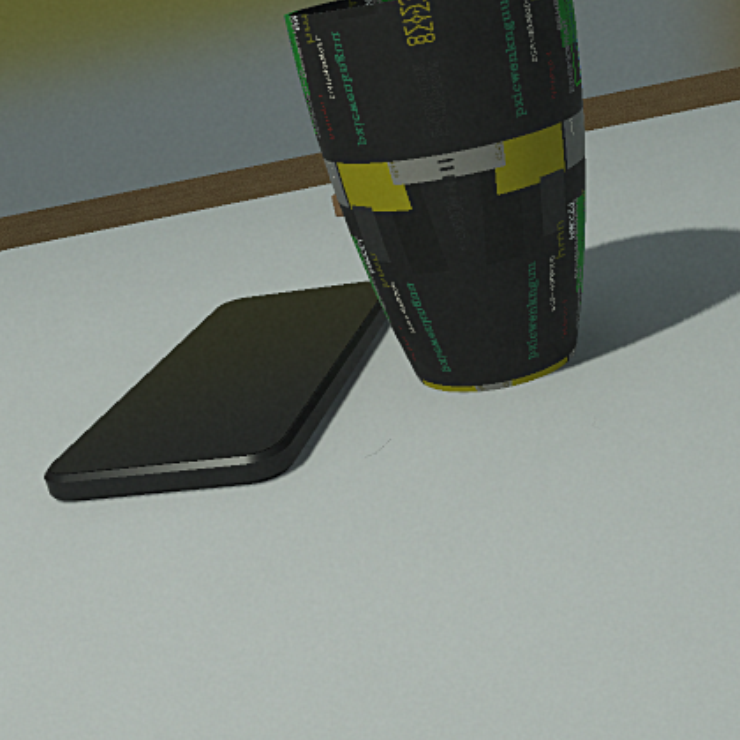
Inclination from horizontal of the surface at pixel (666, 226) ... 0°
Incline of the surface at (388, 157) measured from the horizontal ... 85°
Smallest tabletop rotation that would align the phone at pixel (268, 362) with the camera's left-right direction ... 76°
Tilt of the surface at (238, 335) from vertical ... 90°
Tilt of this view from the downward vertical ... 70°
